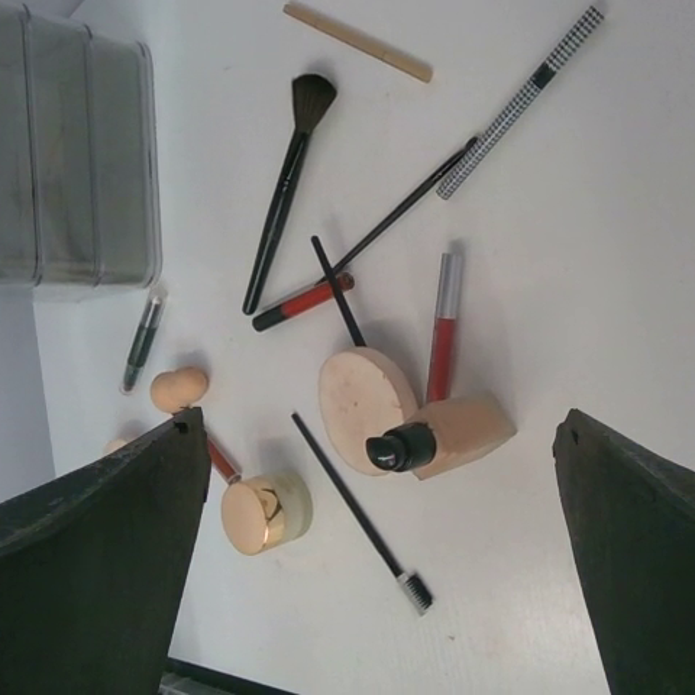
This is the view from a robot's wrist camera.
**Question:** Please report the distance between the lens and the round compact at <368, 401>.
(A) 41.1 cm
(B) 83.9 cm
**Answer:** A

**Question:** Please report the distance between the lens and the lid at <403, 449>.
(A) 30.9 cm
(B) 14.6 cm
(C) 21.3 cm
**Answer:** A

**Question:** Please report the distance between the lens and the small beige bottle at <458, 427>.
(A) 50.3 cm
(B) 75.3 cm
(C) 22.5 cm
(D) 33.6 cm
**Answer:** D

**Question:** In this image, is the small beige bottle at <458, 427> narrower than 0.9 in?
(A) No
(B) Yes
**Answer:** A

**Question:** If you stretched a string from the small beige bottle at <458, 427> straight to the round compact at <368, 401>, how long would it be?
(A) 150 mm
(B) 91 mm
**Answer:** B

